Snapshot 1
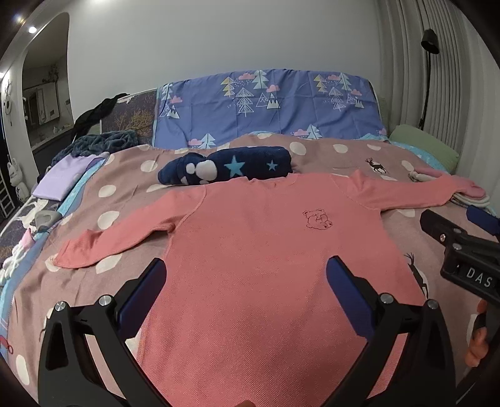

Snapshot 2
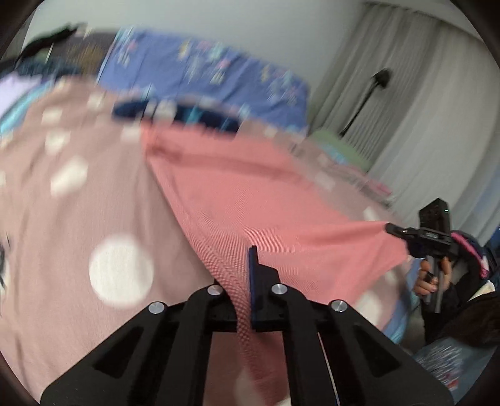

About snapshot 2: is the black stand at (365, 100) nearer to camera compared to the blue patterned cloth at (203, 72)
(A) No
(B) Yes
(A)
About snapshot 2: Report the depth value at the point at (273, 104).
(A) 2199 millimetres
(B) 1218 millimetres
(B)
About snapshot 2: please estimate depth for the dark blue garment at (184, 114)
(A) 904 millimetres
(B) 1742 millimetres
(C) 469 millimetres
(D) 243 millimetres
(C)
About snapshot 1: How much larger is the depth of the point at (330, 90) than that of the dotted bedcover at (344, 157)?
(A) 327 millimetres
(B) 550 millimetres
(A)
